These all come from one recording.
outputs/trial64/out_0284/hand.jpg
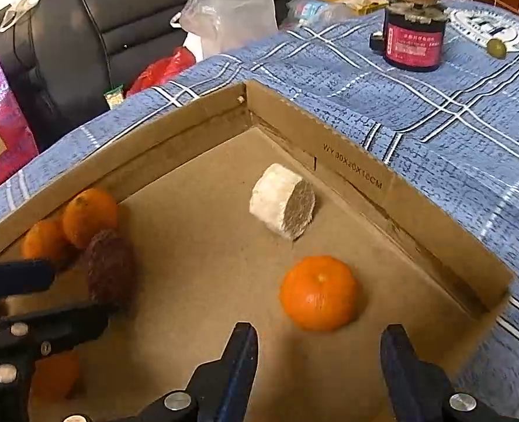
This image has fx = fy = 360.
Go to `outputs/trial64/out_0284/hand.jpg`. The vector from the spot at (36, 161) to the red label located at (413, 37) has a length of 33.8 cm.
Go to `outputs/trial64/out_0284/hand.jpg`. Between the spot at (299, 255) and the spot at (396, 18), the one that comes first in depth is the spot at (299, 255).
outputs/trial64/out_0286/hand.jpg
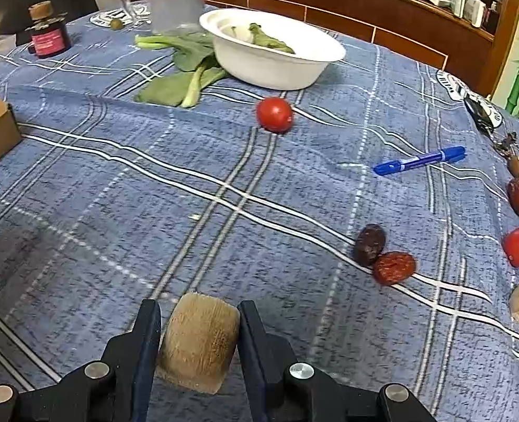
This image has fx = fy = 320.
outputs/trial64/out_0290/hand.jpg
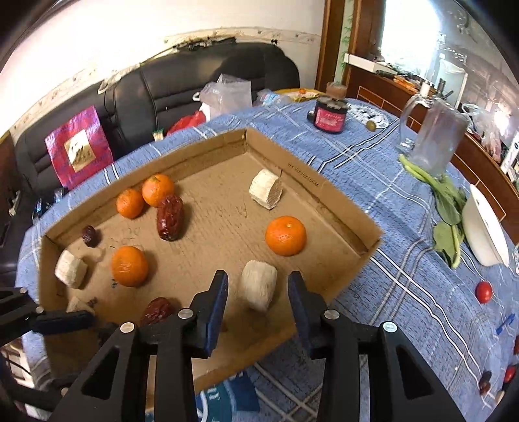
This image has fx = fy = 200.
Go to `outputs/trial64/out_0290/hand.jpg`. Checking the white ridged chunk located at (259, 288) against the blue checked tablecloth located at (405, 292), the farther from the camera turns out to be the blue checked tablecloth.
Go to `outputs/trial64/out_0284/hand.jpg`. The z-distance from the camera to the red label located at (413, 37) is 26.6 cm.
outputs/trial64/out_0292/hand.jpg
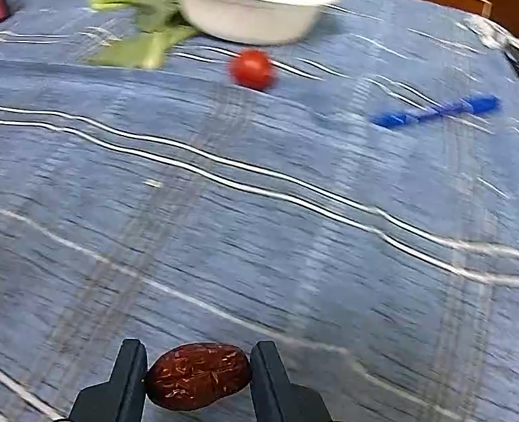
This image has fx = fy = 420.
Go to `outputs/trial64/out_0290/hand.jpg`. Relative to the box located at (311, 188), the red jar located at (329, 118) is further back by 9.7 cm.
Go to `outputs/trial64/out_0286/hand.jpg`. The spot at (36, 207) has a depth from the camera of 18.4 cm.
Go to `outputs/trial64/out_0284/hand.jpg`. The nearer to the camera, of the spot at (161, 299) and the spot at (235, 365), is the spot at (235, 365).
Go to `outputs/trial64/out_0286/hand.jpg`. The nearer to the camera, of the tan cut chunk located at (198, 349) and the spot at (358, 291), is the tan cut chunk located at (198, 349).
